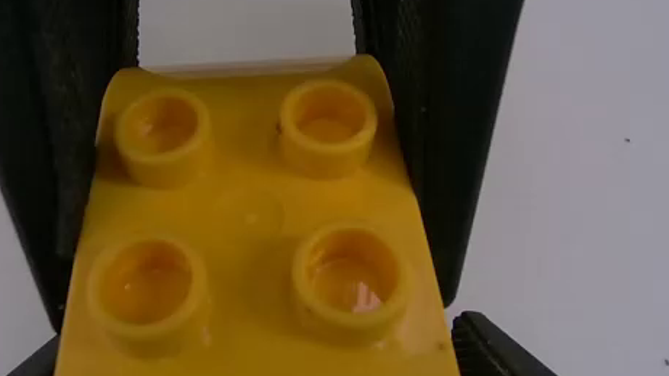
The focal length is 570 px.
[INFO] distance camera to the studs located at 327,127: 5.8 centimeters
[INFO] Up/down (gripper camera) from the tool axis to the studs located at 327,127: up
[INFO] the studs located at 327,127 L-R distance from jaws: 0.5 centimeters right
